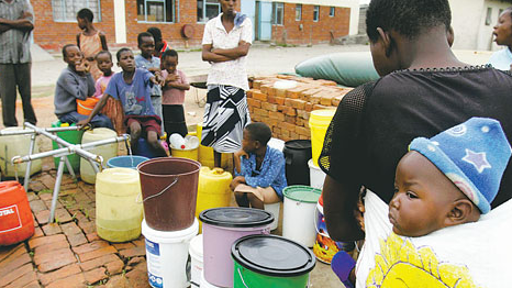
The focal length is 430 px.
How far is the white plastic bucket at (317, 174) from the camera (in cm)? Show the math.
Edges: (311, 159), (314, 188)
Real size ≈ 27.8 cm
Size in the image = sqrt((314 - 311)^2 + (188 - 159)^2) = 29 px
Distance from the camera = focal length * real size / size in the image = 430 * 27.8 / 29 = 412.2 cm
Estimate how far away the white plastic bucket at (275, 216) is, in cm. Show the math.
Edges: (271, 204), (275, 230)
Real size ≈ 25.9 cm
Size in the image = sqrt((275 - 271)^2 + (230 - 204)^2) = 26 px
Distance from the camera = focal length * real size / size in the image = 430 * 25.9 / 26 = 428.3 cm
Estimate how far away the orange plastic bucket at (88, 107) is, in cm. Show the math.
Edges: (76, 100), (99, 100)
Real size ≈ 30.7 cm
Size in the image = 99 - 76 = 23 px
Distance from the camera = focal length * real size / size in the image = 430 * 30.7 / 23 = 574.0 cm
